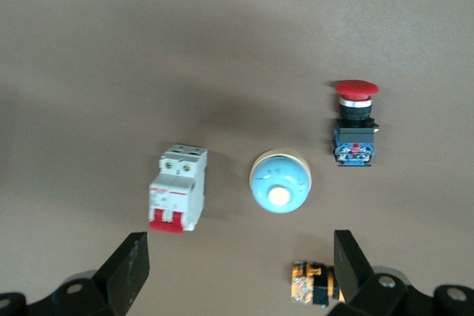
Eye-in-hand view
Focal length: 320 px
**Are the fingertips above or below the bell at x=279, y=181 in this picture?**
Below.

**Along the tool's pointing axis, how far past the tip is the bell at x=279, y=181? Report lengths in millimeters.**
139 millimeters.

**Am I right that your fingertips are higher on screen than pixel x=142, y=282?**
Yes.

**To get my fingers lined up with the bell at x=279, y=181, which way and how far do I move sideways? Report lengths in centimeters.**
Right 3.0 centimeters.

